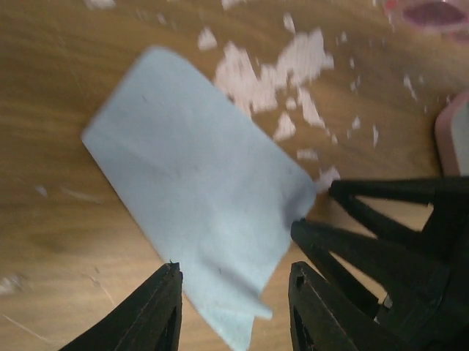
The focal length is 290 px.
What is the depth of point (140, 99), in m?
0.135
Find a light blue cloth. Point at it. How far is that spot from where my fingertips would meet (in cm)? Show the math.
Where the fingertips would meet: at (235, 281), depth ≈ 9.5 cm
Light blue cloth: at (215, 195), depth ≈ 15.9 cm
Ahead = object depth - fingertip depth = 15.9 - 9.5 = 6.4 cm
Right of the fingertips ≈ -1.0 cm
Down from the fingertips ≈ -2.5 cm
Straight-line distance = √(ahead² + right² + down²) = √(6.4² + (-1.0)² + (-2.5)²) = 6.9 cm
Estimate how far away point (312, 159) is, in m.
0.191
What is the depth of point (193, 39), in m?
0.144
